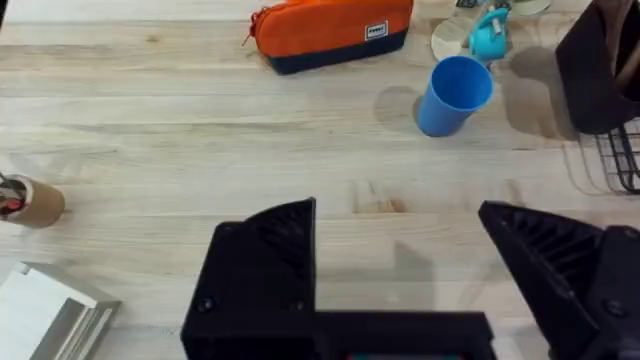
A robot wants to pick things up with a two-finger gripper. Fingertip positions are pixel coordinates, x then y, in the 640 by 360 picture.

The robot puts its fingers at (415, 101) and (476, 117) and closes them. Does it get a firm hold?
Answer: Yes

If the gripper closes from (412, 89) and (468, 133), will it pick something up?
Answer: Yes

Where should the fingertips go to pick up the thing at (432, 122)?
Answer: [[415, 92], [470, 128]]

